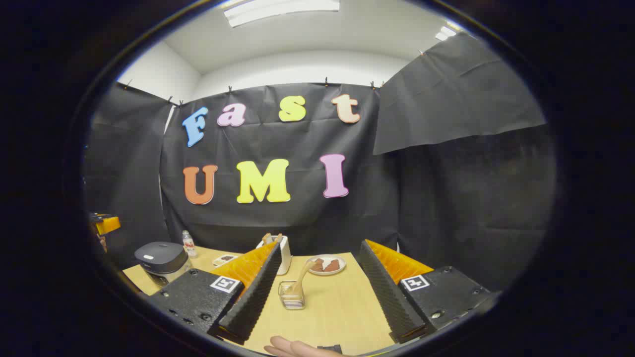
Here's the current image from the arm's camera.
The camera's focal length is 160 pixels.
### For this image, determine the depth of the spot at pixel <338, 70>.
1.327 meters

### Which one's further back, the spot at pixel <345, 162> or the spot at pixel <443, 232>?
The spot at pixel <345, 162>

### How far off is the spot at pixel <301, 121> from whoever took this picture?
1.086 meters

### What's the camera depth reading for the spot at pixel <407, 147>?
0.837 meters

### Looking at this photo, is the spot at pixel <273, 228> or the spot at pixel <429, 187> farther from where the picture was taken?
The spot at pixel <273, 228>

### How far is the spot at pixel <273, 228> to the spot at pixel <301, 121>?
0.867 meters

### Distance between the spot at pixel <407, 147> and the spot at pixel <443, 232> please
0.605 meters

